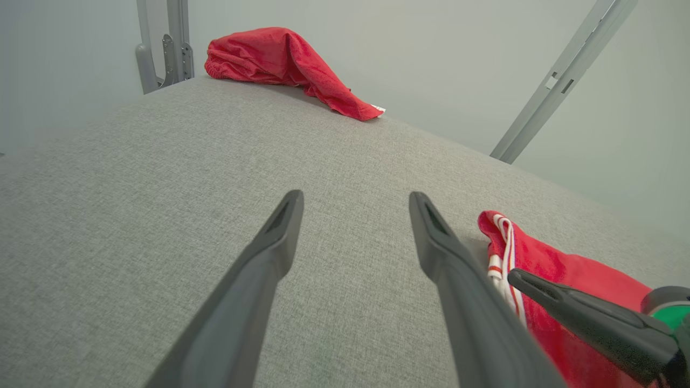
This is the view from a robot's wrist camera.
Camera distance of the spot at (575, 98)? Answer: about 24.3 in
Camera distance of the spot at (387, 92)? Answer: about 28.4 in
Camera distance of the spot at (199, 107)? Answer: about 12.6 in
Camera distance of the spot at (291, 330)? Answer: about 6.5 in
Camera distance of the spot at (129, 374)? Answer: about 5.2 in
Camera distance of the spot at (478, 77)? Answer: about 25.4 in
